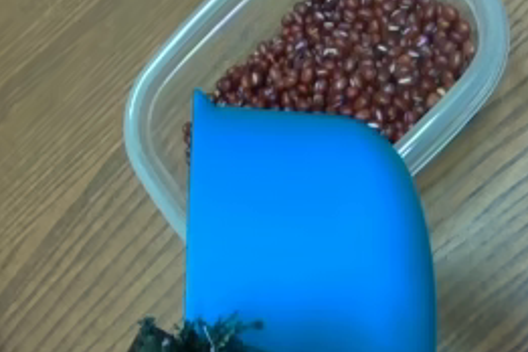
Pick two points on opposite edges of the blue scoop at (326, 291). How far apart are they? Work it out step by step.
Real size ≈ 4.3 cm
Opposite edges: (186, 286), (433, 295)
Size in pixels = √((433 - 186)² + (295 - 286)²) = 247 px
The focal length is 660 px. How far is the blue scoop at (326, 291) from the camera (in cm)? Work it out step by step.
Distance from the camera = focal length · real size / size in pixels = 660 · 4.3 / 247 = 11.5 cm
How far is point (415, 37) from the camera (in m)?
0.283
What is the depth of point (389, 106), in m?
0.280
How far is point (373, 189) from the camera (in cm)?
12.0
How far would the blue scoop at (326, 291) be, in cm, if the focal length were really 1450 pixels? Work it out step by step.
Distance from the camera = focal length · real size / size in pixels = 1450 · 4.3 / 247 = 25.2 cm
